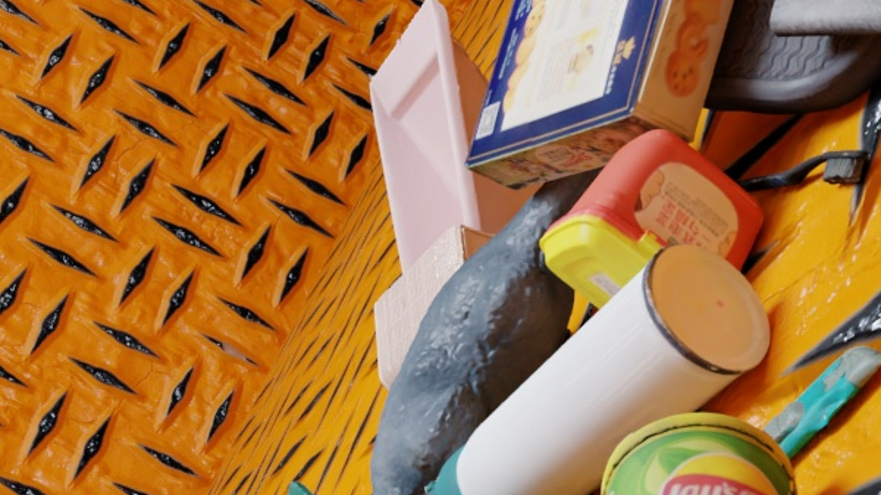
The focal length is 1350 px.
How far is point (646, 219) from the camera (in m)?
0.641
